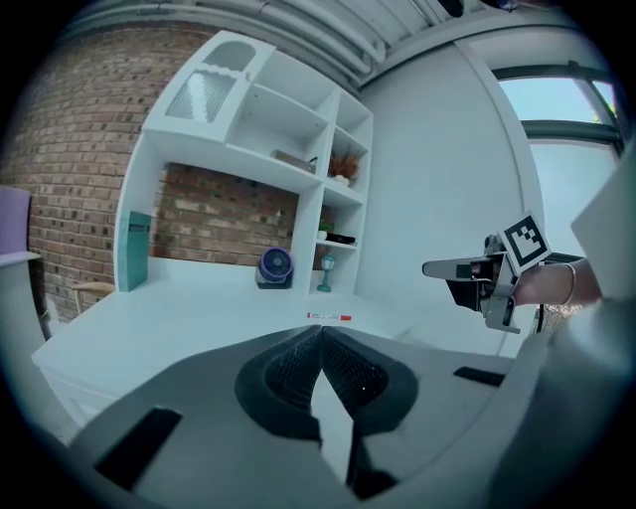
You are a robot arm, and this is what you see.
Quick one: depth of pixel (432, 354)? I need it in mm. Roughly 53 millimeters.
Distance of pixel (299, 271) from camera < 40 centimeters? No.
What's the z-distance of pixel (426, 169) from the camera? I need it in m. Roughly 0.658 meters.
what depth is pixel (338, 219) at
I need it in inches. Roughly 36.4 inches.
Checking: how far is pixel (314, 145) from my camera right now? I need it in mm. Roughly 685 millimeters.
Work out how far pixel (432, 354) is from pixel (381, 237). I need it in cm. Roughly 89.5 centimeters.
